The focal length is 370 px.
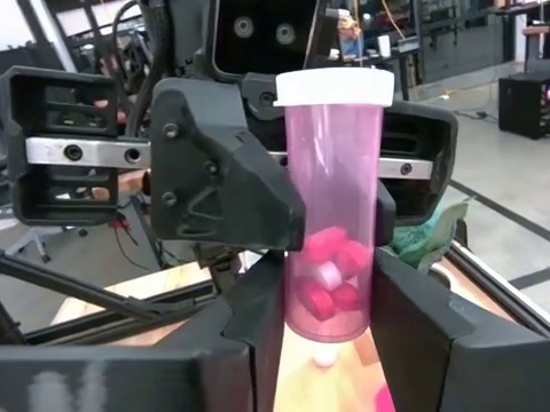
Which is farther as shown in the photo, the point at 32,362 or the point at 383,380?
the point at 383,380

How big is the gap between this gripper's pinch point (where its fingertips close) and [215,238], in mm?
39

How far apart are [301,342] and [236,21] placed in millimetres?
466

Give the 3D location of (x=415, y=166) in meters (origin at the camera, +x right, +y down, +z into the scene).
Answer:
(0.068, -0.019, 0.176)

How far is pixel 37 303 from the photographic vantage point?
244.4 cm

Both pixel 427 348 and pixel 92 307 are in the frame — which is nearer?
pixel 427 348

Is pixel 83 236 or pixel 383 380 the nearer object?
pixel 383 380

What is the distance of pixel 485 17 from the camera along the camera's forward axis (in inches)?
182.63

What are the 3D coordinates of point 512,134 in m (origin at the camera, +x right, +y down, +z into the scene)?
(2.136, -0.643, 3.222)

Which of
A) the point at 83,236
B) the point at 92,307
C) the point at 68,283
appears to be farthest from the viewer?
the point at 83,236

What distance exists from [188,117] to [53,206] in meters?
0.07

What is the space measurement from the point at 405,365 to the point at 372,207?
0.04m

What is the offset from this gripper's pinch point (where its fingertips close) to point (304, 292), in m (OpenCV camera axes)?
(-0.010, 0.003, -0.018)

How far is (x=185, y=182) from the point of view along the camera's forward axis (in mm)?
136

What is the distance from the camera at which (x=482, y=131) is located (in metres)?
3.48

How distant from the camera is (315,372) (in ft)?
1.57

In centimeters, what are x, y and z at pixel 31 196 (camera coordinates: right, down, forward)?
(-9.0, -0.4, 14.3)

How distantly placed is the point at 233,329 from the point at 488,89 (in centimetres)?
550.8

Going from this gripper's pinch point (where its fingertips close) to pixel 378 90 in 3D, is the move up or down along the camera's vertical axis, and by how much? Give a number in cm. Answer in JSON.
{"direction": "up", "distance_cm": 4.3}

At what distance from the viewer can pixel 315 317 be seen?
0.09 metres

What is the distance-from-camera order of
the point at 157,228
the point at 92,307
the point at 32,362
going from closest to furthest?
the point at 32,362, the point at 157,228, the point at 92,307

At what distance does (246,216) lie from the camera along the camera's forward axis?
0.329 feet

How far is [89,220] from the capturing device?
0.15 meters

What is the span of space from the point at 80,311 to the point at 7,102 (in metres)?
0.71

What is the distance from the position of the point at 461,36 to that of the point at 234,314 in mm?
5709

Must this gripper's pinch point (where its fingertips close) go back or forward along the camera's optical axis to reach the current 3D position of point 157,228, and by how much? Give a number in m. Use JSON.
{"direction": "forward", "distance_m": 0.031}

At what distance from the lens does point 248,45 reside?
0.17 metres
